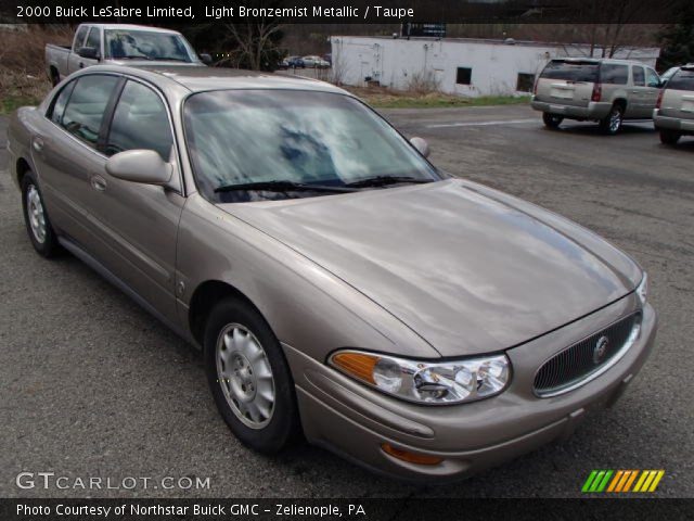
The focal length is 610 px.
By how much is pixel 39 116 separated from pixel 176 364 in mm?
2458

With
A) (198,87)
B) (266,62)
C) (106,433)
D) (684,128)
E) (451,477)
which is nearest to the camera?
(451,477)

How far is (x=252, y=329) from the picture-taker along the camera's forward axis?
246cm

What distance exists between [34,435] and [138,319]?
47.0 inches

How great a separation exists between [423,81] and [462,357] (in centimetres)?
2675

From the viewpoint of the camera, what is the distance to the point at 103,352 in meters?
3.42

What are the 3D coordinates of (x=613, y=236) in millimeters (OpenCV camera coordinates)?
(2684, -246, 6105)

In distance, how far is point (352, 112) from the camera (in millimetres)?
3766

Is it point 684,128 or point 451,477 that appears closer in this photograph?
point 451,477

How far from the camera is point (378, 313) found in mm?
2137

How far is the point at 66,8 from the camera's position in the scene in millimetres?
23406

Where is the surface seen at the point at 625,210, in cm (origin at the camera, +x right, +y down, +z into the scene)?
(335, -61, 729)

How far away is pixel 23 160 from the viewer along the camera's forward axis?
15.5ft

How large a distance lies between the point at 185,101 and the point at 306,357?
5.61 feet

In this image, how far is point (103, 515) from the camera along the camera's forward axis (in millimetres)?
2299

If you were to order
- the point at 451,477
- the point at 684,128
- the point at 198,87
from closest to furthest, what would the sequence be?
the point at 451,477, the point at 198,87, the point at 684,128

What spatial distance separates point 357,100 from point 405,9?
32.5 meters

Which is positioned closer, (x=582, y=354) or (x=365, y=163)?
(x=582, y=354)

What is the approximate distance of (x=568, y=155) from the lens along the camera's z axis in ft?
37.3

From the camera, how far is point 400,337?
2068 millimetres

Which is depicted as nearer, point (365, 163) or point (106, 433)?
point (106, 433)

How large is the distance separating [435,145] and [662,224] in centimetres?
527

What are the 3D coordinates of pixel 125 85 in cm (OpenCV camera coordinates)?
(-135, -107, 369)
